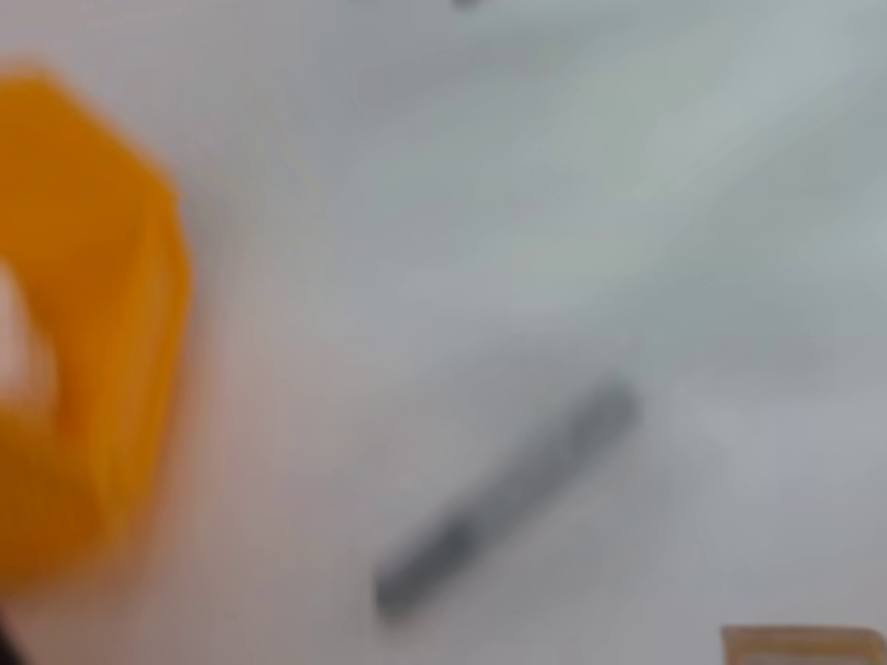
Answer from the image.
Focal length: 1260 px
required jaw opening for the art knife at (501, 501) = 2 cm
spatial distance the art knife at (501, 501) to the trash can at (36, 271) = 21 cm
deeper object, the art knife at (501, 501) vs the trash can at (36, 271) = the trash can
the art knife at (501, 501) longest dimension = 12 cm
